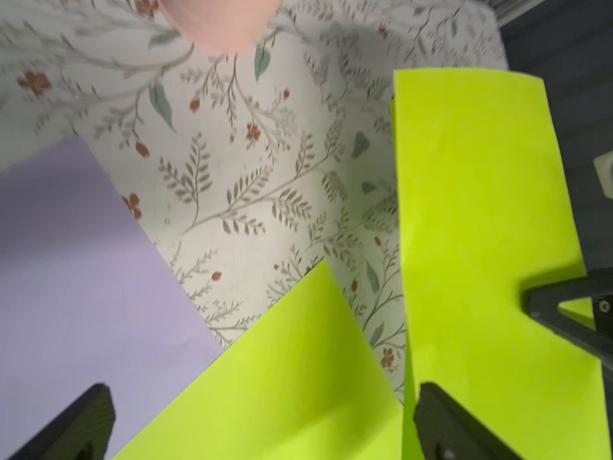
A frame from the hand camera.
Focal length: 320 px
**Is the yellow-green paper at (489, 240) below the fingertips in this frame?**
no

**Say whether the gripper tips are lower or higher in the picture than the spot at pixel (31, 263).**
lower

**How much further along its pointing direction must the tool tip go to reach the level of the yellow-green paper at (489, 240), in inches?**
4.0

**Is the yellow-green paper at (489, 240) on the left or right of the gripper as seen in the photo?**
right

